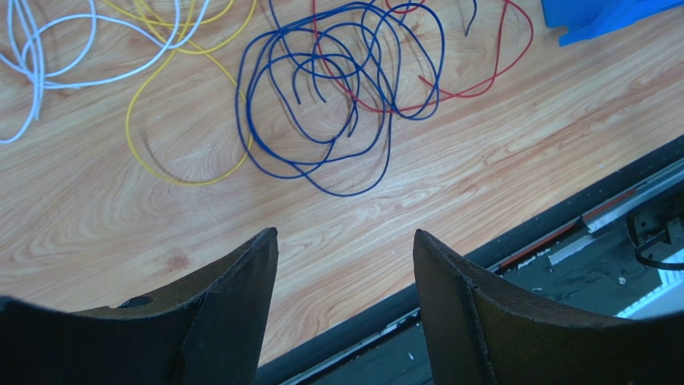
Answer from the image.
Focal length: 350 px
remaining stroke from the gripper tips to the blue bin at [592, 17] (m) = 0.198
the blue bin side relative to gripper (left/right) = right
